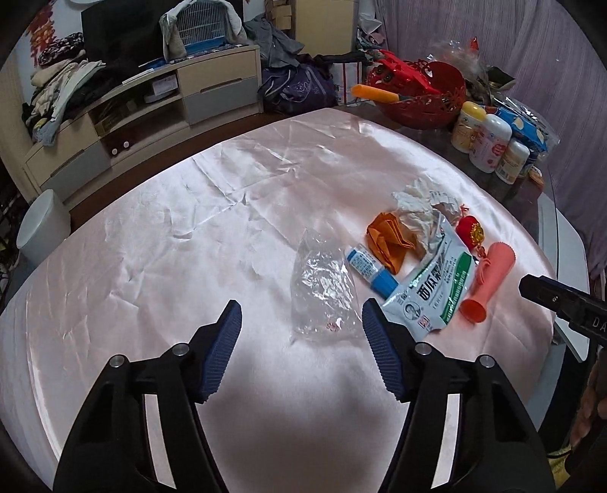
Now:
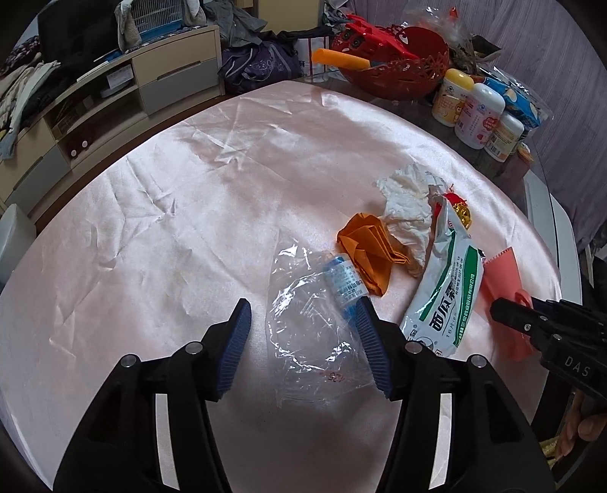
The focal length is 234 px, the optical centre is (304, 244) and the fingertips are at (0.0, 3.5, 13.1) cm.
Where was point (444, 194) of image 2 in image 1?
[456, 210]
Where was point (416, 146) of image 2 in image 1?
[432, 168]
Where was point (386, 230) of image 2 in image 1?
[399, 222]
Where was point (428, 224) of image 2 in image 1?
[429, 217]
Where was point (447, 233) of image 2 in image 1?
[438, 235]
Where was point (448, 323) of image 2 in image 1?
[435, 297]
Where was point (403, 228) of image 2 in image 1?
[410, 218]
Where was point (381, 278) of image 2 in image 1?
[396, 260]
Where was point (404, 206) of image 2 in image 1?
[410, 203]
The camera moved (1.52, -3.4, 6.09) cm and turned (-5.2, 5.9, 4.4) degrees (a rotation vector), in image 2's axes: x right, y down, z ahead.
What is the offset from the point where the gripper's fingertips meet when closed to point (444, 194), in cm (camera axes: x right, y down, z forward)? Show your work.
In image 1: (456, 210)
Lens distortion: too large to triangulate
Estimated depth ≈ 15.6 cm
Right of the camera ≈ 11.0 cm
Down from the camera ≈ -3.9 cm
From the fingertips = (right, down, depth) − fingertips = (11.0, -3.9, 15.6) − (0.0, 3.5, 13.1) = (11.0, -7.4, 2.5) cm
Between the fingers? no
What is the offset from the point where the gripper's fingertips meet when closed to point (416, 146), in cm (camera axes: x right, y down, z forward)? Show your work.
In image 1: (432, 168)
Lens distortion: too large to triangulate
Estimated depth ≈ 22.2 cm
Right of the camera ≈ 12.4 cm
Down from the camera ≈ -10.9 cm
From the fingertips = (right, down, depth) − fingertips = (12.4, -10.9, 22.2) − (0.0, 3.5, 13.1) = (12.4, -14.4, 9.1) cm
Between the fingers? no
